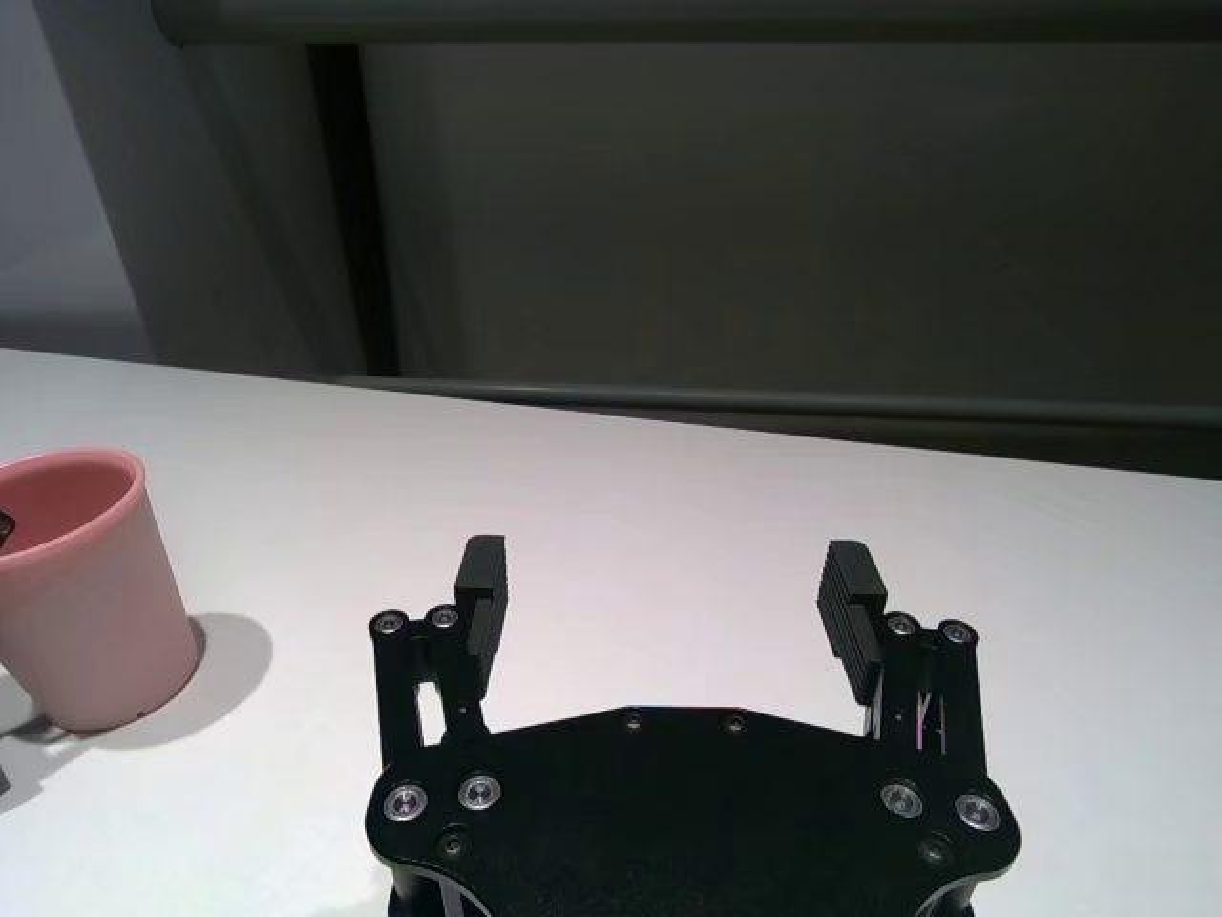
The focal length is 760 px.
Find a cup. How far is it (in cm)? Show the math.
Pixel: (100, 648)
Opposite edges: (39, 454), (120, 723)
Apparent size = sqrt((120 - 39)**2 + (723 - 454)**2) = 281 px
Actual size ~ 9.6 cm
Distance from the camera = focal length * actual size / apparent size = 760 * 9.6 / 281 = 26.0 cm
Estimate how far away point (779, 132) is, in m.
0.785
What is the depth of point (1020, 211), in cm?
79.8
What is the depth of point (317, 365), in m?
0.885
